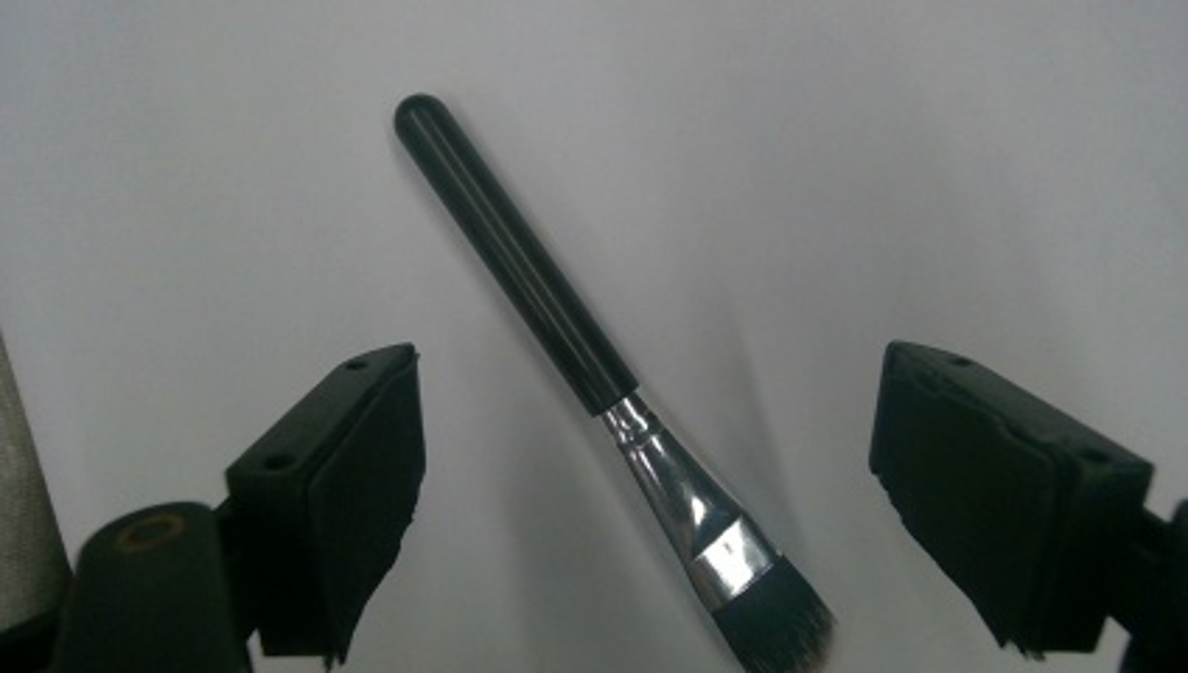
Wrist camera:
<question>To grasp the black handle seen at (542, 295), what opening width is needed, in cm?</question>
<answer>1.2 cm</answer>
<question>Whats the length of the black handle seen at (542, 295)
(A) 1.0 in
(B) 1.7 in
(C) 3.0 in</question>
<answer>C</answer>
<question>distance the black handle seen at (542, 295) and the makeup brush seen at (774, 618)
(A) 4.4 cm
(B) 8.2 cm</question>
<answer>B</answer>
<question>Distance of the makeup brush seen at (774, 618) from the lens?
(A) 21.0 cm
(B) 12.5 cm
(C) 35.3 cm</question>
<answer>B</answer>
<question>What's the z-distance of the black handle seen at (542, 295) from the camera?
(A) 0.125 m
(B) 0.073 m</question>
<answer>A</answer>
